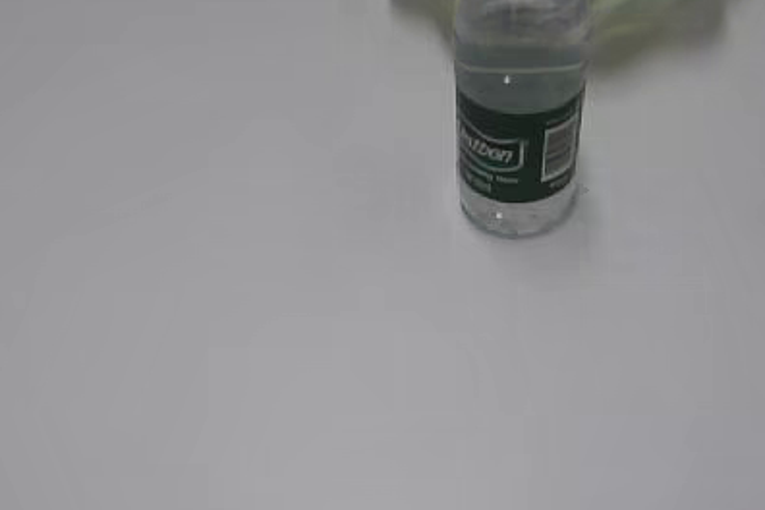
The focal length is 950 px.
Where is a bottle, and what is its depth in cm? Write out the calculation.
Location: (522, 6)
Edge pixels: (456, 79), (584, 79)
Size in pixels = 584 - 456 = 128 px
Physical size ≈ 5.4 cm
Distance from the camera = focal length × physical size / size in pixels = 950 × 5.4 / 128 = 40.1 cm
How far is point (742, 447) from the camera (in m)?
0.391
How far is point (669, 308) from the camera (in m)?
0.436
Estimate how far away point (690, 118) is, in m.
0.517
